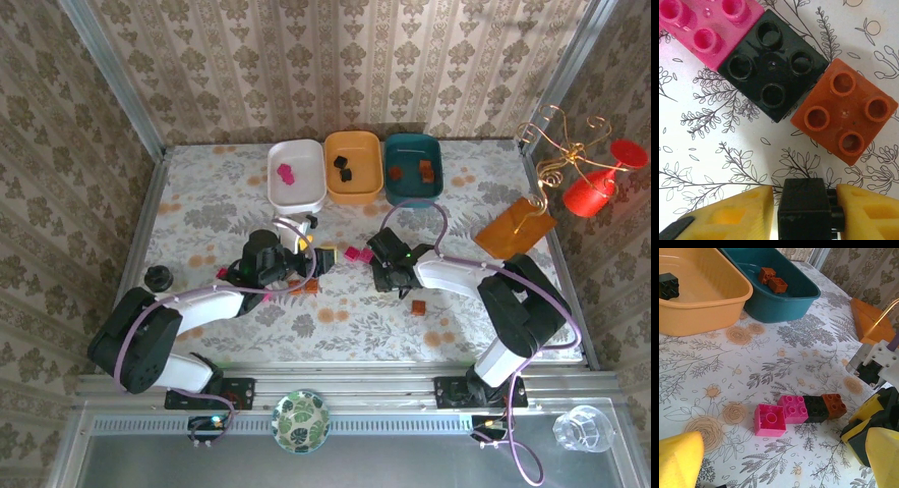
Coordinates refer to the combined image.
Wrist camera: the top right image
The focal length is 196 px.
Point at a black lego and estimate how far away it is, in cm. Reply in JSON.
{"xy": [805, 212], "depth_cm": 6.8}
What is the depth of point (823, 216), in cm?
6.8
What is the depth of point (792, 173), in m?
0.099
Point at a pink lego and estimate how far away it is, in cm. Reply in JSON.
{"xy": [706, 25], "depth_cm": 7.2}
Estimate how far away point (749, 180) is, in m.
0.099
